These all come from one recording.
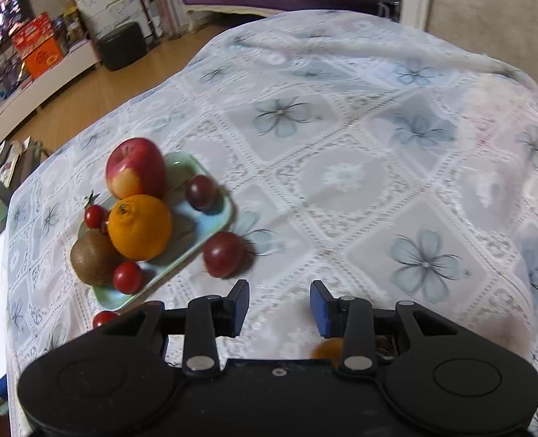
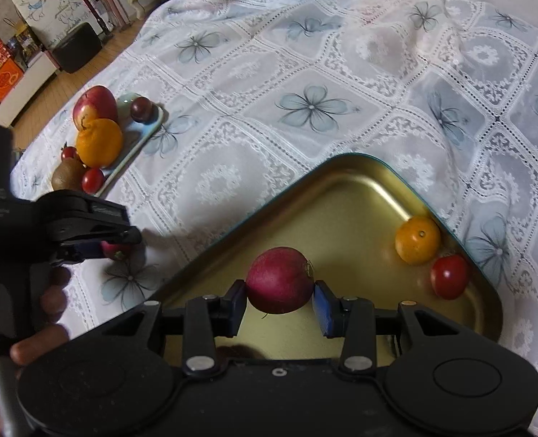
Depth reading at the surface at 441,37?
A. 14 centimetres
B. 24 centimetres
B
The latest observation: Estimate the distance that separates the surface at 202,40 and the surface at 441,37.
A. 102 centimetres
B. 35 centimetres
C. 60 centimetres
B
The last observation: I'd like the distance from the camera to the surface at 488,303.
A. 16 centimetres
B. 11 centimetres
A
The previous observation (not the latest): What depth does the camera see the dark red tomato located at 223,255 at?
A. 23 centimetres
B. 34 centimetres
A
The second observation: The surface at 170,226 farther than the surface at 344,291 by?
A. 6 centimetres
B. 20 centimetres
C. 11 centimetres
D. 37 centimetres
A
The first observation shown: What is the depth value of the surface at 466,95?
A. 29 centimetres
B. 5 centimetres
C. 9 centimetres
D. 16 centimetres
A
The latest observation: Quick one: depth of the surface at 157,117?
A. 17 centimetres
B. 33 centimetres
B
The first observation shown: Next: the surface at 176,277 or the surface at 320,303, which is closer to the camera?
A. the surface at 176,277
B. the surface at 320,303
B
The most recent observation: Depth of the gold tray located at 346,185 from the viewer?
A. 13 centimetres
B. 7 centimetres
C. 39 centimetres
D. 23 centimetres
D
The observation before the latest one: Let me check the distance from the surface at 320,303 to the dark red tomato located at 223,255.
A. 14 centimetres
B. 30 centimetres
A
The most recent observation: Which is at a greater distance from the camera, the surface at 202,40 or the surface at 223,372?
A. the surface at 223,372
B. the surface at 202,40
B
